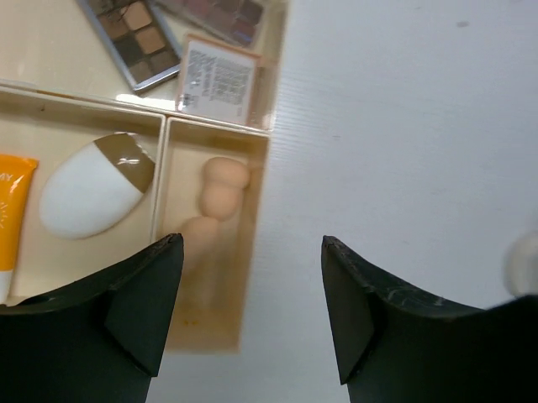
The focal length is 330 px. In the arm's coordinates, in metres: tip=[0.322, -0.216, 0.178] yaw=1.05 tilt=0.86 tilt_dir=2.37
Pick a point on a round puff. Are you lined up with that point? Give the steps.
Round puff: at (227, 171)
Spot straight below the gripper: (213, 216)
Error right in the image: about 0.011 m
Error up in the image: about 0.037 m
Image right, in the arm's axes = (cos(yaw), sin(yaw)) = (cos(1.05), sin(1.05)) = (0.498, 0.867)
Image up, in the arm's axes = (-sin(yaw), cos(yaw)) = (-0.867, 0.498)
Move = error right * image right + error up * image up = 0.011 * (0.498, 0.867) + 0.037 * (-0.867, 0.498) = (-0.027, 0.028) m
Target = tip + move = (0.322, -0.216) + (-0.027, 0.028) = (0.295, -0.188) m
Distance to move = sqrt((-0.027)^2 + 0.028^2) = 0.039 m
Lined up (within 0.02 m)? 0.039 >= 0.02, so no
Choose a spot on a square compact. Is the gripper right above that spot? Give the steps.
Square compact: at (145, 49)
Spot straight below the gripper: (213, 216)
Error right in the image: about -0.053 m
Error up in the image: about 0.137 m
Image right, in the arm's axes = (cos(yaw), sin(yaw)) = (cos(1.05), sin(1.05)) = (0.498, 0.867)
Image up, in the arm's axes = (-sin(yaw), cos(yaw)) = (-0.867, 0.498)
Move = error right * image right + error up * image up = -0.053 * (0.498, 0.867) + 0.137 * (-0.867, 0.498) = (-0.145, 0.022) m
Target = tip + move = (0.322, -0.216) + (-0.145, 0.022) = (0.177, -0.194) m
Distance to move = sqrt((-0.145)^2 + 0.022^2) = 0.147 m
Lined up (within 0.02 m)? 0.147 >= 0.02, so no
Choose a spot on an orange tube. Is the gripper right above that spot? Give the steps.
Orange tube: at (15, 168)
Spot straight below the gripper: (213, 216)
Error right in the image: about -0.151 m
Error up in the image: about 0.039 m
Image right, in the arm's axes = (cos(yaw), sin(yaw)) = (cos(1.05), sin(1.05)) = (0.498, 0.867)
Image up, in the arm's axes = (-sin(yaw), cos(yaw)) = (-0.867, 0.498)
Move = error right * image right + error up * image up = -0.151 * (0.498, 0.867) + 0.039 * (-0.867, 0.498) = (-0.109, -0.111) m
Target = tip + move = (0.322, -0.216) + (-0.109, -0.111) = (0.213, -0.327) m
Distance to move = sqrt((-0.109)^2 + (-0.111)^2) = 0.156 m
Lined up (within 0.02 m)? 0.156 >= 0.02, so no
